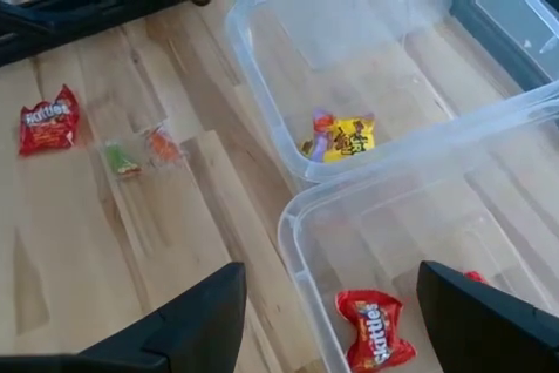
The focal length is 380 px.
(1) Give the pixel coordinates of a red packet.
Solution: (x=374, y=330)
